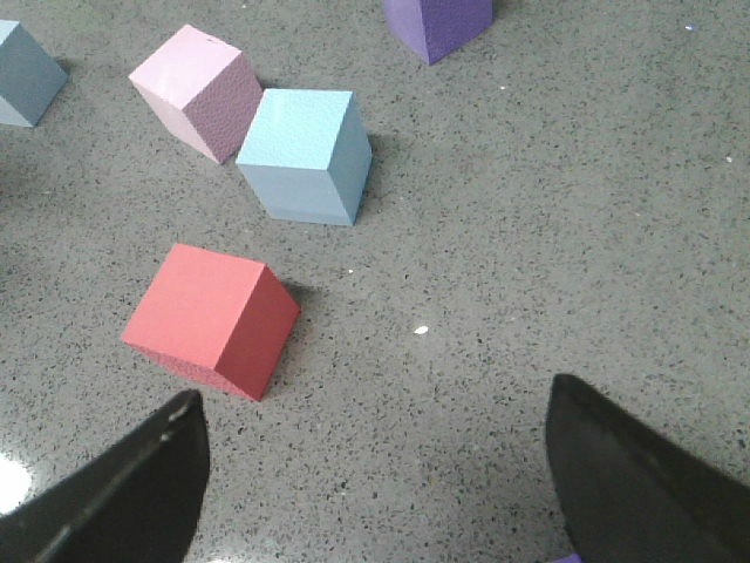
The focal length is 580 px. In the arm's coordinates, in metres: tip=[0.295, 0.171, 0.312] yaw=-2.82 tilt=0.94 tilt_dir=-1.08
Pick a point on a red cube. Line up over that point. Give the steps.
Red cube: at (212, 318)
Going straight down, the gripper lands at: (476, 546)
Offset right in the image ≈ -0.120 m
Offset up in the image ≈ 0.103 m
Image right, in the arm's axes = (cos(yaw), sin(yaw)) = (cos(-2.82), sin(-2.82)) = (-0.949, -0.316)
Image up, in the arm's axes = (-sin(yaw), cos(yaw)) = (0.316, -0.949)
Move = offset right × image right + offset up × image up = -0.120 × (-0.949, -0.316) + 0.103 × (0.316, -0.949) = (0.146, -0.060) m
Goal = tip + move = (0.295, 0.171) + (0.146, -0.060) = (0.441, 0.111) m
Length of the move = √(0.146² + (-0.060)²) = 0.158 m
Lined up before the move (within 0.02 m)? 0.158 ≥ 0.02, so no
